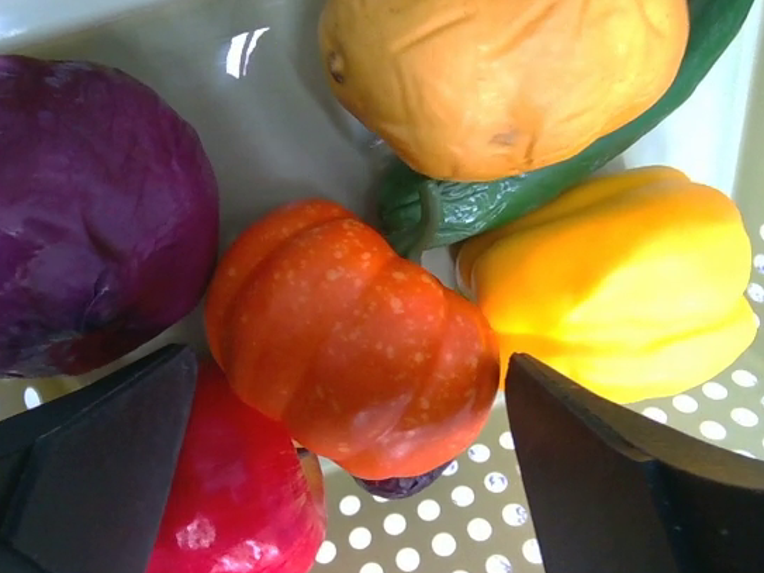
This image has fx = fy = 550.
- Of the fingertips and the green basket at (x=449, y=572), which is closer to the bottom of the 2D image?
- The green basket at (x=449, y=572).
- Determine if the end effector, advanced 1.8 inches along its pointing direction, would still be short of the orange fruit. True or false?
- False.
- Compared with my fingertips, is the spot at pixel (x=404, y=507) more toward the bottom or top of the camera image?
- Bottom.
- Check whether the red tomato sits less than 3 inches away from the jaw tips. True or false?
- True.
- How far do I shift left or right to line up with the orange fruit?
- 1.3 inches right.
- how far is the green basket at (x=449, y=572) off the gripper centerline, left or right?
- 1.5 inches right.
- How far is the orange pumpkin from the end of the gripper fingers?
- Roughly 1.2 inches.
